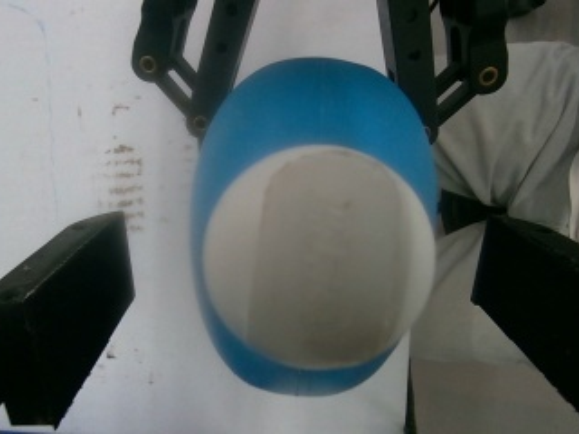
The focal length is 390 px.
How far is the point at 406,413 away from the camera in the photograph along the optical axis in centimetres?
33.7

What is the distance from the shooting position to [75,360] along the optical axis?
88mm

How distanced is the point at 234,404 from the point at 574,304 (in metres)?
0.30

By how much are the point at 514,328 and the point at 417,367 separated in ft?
3.15

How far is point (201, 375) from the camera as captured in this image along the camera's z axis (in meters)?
0.33

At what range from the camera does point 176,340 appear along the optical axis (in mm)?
329

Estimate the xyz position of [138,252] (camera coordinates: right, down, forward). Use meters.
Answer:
(-0.127, 0.030, 0.321)

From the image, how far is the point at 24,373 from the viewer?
0.07 metres

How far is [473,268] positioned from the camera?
46.2 centimetres

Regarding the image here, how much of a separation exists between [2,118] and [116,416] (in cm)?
27.7

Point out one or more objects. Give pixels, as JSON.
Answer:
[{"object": "bottle", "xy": [313, 235]}]

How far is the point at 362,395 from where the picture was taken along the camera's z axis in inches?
13.14

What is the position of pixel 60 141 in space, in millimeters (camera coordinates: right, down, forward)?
(-191, -63, 312)

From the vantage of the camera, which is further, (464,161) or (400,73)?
(464,161)

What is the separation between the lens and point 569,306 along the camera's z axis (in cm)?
9.0

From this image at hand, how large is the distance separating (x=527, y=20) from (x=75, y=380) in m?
1.15

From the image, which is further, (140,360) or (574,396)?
(140,360)

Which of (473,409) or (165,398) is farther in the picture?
(473,409)
